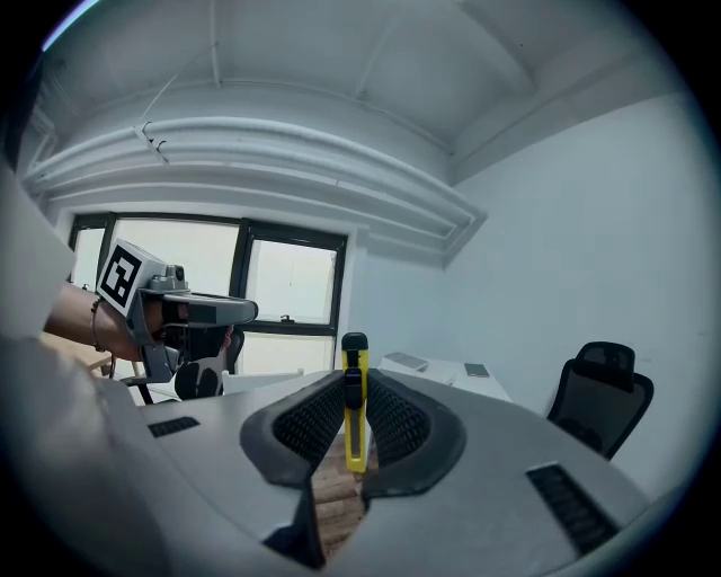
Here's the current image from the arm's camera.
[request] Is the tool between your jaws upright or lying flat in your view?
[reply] Upright
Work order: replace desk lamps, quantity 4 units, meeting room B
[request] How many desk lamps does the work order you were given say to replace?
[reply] The work order says to replace 4 units.
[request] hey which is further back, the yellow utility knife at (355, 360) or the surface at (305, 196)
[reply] the surface at (305, 196)
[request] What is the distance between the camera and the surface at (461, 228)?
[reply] 154 cm
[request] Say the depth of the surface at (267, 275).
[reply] 134 cm
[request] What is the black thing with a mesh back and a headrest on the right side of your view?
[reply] An office chair
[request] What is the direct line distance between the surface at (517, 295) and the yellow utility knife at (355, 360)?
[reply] 145 cm
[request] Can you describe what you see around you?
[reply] I'm in a white-walled room with pipes running below the ceiling and dark-framed windows. My gripper's jaws are in front of me with a yellow and black tool between them, and at the left a person's arm is by another device with a black-and-white marker on it. There is also a black office chair on the right and a white table further back.
